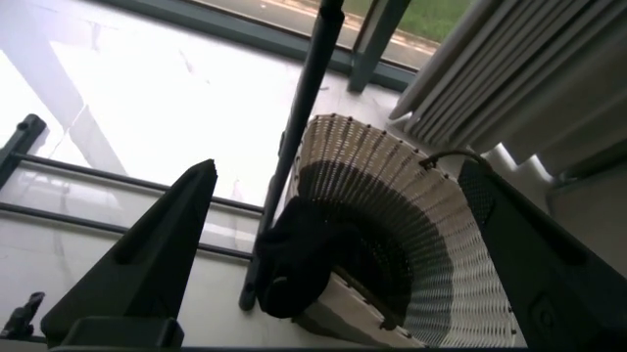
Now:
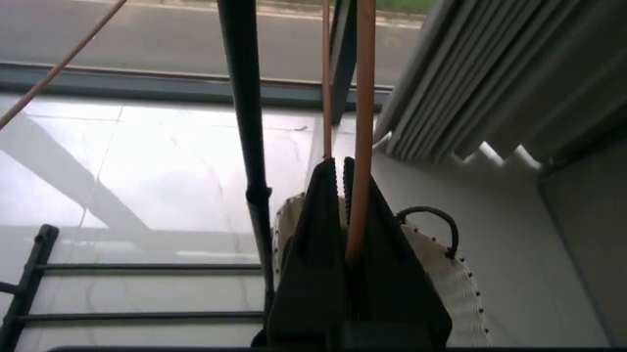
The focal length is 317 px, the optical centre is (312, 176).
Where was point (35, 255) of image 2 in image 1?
[14, 142]
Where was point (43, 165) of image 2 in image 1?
[46, 57]
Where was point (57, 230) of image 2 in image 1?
[44, 123]
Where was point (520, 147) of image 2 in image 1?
[535, 156]
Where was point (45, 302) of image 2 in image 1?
[14, 193]
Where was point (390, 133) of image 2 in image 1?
[410, 113]
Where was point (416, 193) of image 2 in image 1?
hidden
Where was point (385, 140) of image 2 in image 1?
[404, 119]
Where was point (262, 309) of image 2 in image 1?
[250, 251]
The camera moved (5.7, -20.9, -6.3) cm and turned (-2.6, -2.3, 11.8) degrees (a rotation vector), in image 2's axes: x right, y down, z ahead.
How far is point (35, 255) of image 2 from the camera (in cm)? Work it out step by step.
In image 1: (14, 142)
Lens distortion: too large to triangulate
Depth by eye ≈ 93.2 cm
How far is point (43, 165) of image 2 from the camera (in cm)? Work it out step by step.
In image 1: (46, 57)
Lens distortion: too large to triangulate
Depth by eye ≈ 107.4 cm
